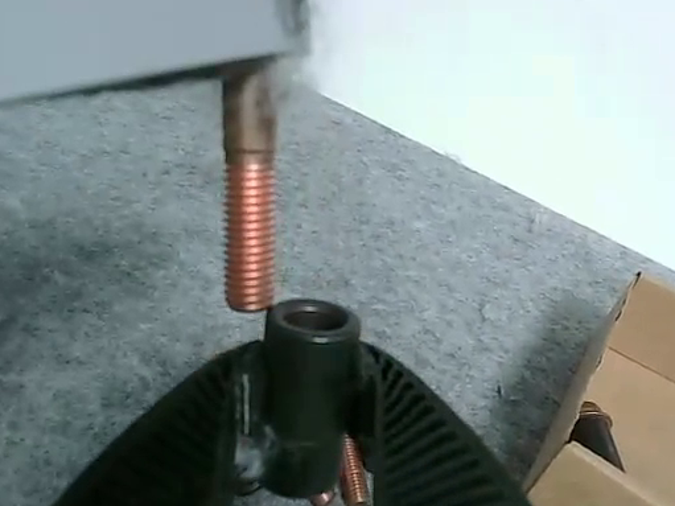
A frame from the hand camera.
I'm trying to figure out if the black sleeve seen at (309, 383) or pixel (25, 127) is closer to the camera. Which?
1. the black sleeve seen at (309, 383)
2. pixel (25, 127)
1. the black sleeve seen at (309, 383)
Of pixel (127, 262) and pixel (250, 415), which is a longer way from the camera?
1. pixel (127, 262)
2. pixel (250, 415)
1. pixel (127, 262)
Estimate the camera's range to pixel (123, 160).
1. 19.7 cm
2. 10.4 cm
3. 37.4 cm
3. 37.4 cm
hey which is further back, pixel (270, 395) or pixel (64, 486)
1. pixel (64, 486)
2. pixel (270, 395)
1. pixel (64, 486)
